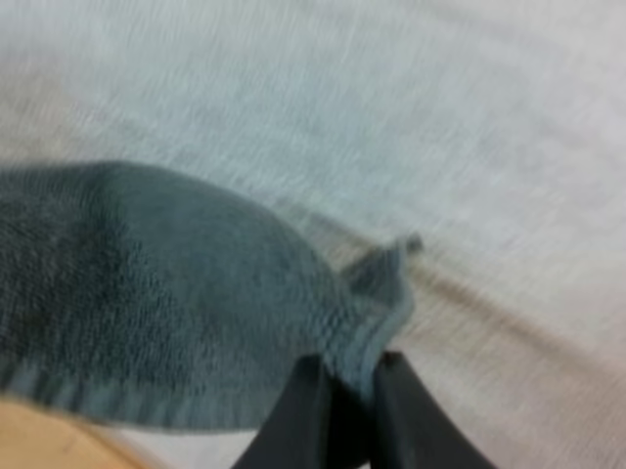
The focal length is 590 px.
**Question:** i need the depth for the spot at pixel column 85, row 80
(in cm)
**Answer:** 50.6 cm

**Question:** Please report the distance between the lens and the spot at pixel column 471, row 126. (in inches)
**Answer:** 17.1 in

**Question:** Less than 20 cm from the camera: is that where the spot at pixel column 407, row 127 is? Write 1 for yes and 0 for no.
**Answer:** 0

